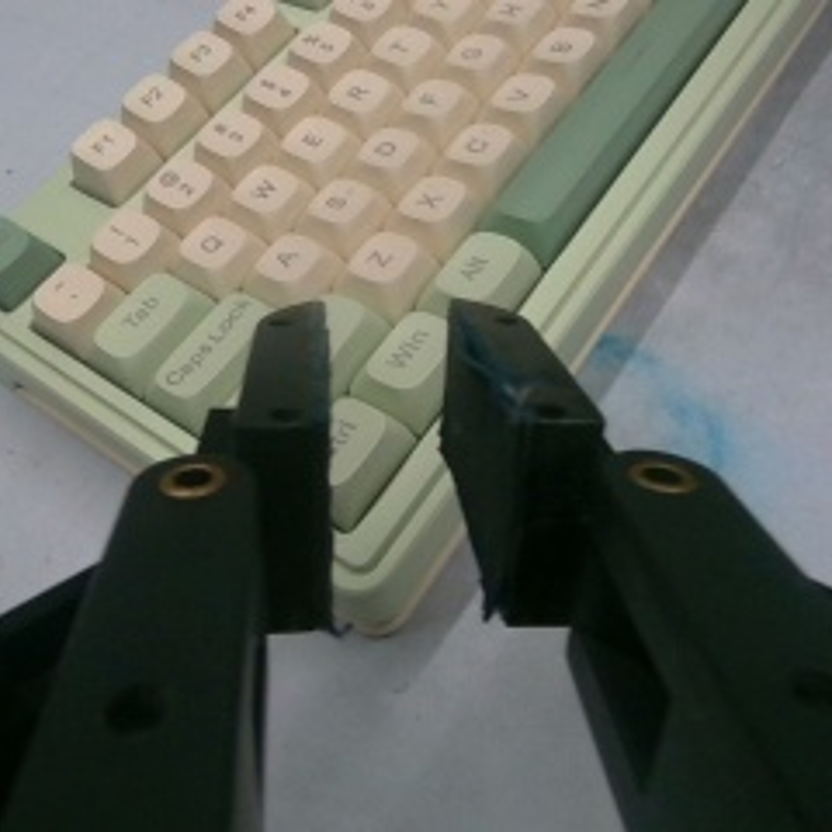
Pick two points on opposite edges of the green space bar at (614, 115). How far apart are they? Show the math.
True size ≈ 1.7 cm
Edge pixels: (584, 92), (642, 136)
Size in pixels = √((642 - 584)² + (136 - 92)²) = 73 px
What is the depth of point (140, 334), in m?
0.161
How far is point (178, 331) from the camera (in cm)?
16.3
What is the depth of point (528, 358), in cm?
9.3
